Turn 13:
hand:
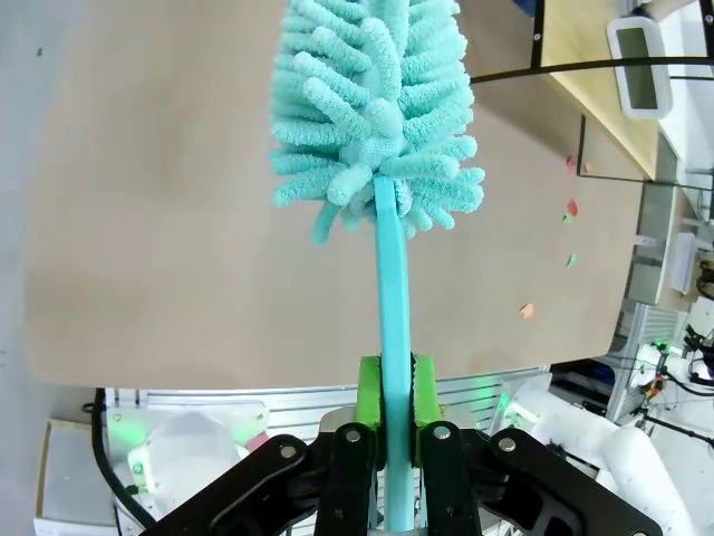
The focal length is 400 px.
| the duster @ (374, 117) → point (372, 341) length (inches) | 15.5 |
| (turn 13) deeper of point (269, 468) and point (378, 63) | point (378, 63) |
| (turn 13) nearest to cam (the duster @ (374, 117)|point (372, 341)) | duster @ (374, 117) |
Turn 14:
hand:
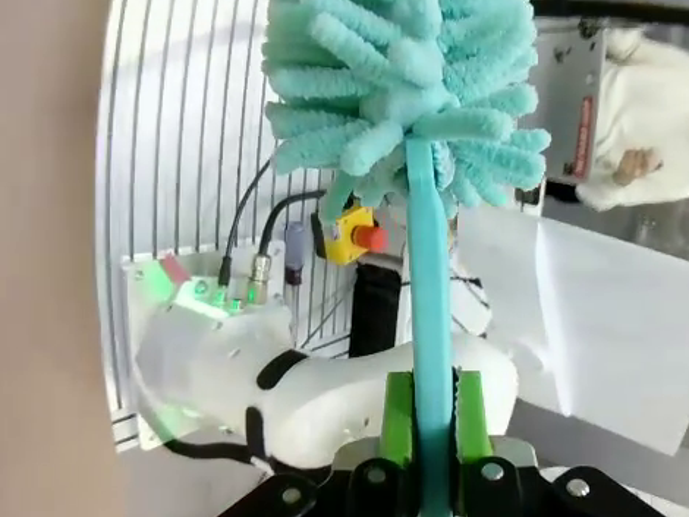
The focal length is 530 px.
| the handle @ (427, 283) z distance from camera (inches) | 4.8 |
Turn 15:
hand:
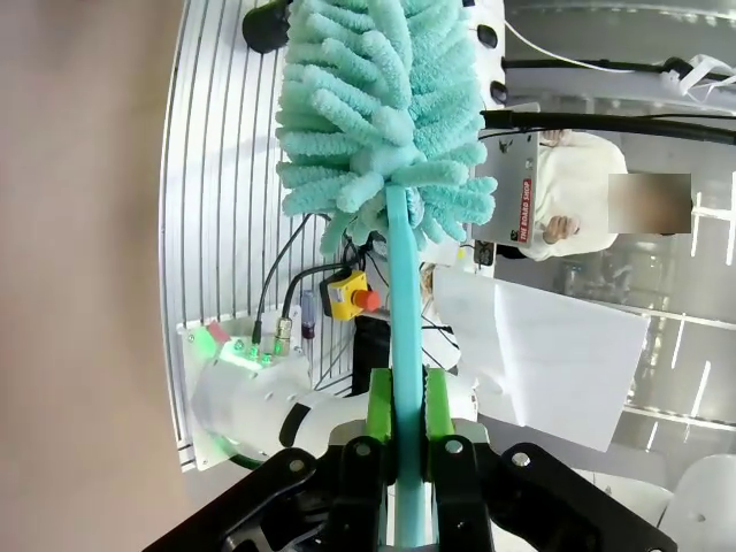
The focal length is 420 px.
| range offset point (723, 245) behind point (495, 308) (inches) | 42.5 |
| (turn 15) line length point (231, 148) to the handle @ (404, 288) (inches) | 21.2 |
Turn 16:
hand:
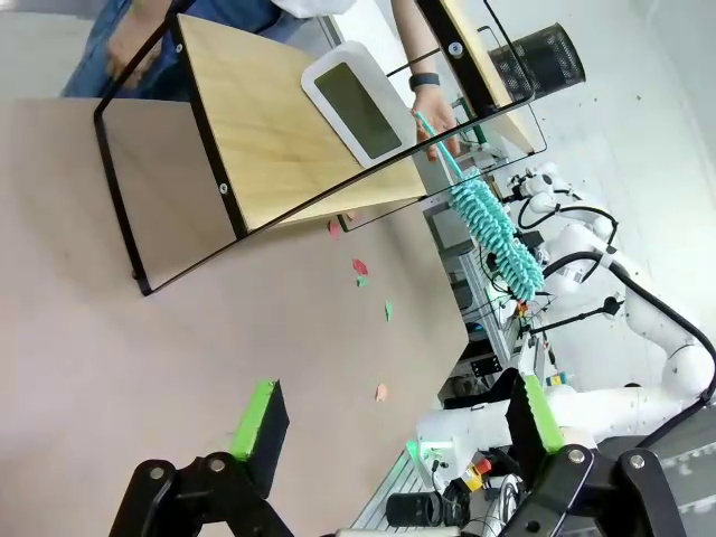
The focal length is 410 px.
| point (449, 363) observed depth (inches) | 35.5 |
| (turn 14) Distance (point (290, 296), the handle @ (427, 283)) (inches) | 25.5 |
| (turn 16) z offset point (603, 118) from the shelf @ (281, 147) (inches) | 101.2 |
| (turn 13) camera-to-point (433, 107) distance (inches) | 5.0 |
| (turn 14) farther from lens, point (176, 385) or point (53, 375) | point (176, 385) |
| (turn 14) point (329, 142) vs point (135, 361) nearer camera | point (329, 142) |
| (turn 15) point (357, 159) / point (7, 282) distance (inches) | 12.4 |
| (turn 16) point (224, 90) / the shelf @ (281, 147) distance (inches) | 2.8 |
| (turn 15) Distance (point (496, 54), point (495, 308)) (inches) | 34.7 |
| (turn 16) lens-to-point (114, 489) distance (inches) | 10.4 |
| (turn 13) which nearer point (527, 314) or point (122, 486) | point (122, 486) |
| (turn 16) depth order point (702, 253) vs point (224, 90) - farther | point (702, 253) |
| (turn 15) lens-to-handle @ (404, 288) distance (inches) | 4.9 |
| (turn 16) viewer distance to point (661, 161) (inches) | 107.5 |
